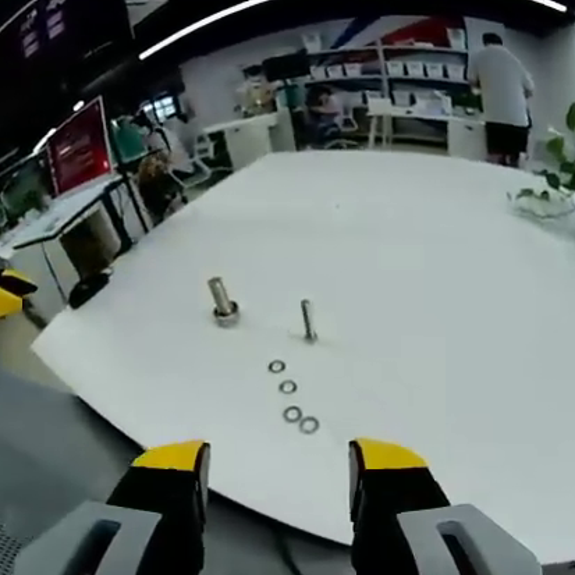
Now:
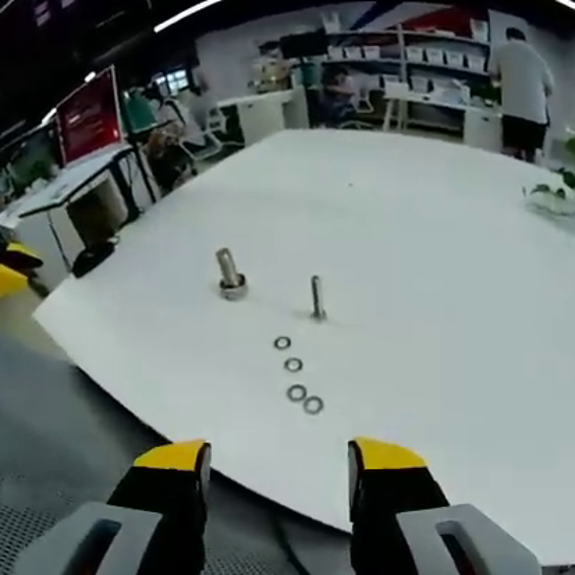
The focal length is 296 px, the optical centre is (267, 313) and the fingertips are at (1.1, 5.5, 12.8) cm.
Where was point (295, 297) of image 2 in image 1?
[287, 321]
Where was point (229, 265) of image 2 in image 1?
[221, 293]
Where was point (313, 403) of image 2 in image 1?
[308, 423]
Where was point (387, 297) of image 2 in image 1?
[377, 314]
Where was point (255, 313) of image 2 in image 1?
[248, 339]
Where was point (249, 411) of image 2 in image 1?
[247, 434]
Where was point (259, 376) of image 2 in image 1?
[255, 401]
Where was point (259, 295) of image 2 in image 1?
[252, 321]
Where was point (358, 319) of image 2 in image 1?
[349, 336]
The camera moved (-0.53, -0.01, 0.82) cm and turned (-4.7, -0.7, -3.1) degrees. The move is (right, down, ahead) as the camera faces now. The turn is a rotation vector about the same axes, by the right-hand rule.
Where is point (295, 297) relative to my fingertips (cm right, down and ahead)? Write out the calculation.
Match in image 1: (287, 321)
Lens distortion: small
With the camera's turn undone = (287, 321) rotated by (4.7, 0.7, 3.1) degrees = (291, 298)
Parallax in x = 291 - 295 = -4 px, too small to triangulate
Depth by eye ~ 36.7 cm
Right of the camera = (x - centre x) * depth / focal length = (295 - 267) * 36.7 / 296 = 3.5 cm
Down from the camera = (y - centre y) * depth / focal length = (297 - 313) * 36.7 / 296 = -2.0 cm
From the fingertips = (right, down, depth) - fingertips = (3.5, -2.0, 36.7) - (1.1, 5.5, 12.8) = (2.4, -7.5, 23.9) cm
Would closing now pinch that exact spot? no
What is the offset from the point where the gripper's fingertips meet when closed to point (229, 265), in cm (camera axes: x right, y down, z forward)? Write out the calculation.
Match in image 1: (221, 293)
Lens distortion: small
With the camera's turn undone = (221, 293) rotated by (4.7, 0.7, 3.1) degrees = (226, 266)
Parallax in x = 226 - 229 = -3 px, too small to triangulate
Depth by eye ~ 35.7 cm
Right of the camera ~ -4.7 cm
Down from the camera ~ -5.9 cm
From the fingertips = (right, down, depth) - fingertips = (-4.7, -5.9, 35.7) - (1.1, 5.5, 12.8) = (-5.8, -11.4, 22.9) cm
Would closing now pinch that exact spot? no
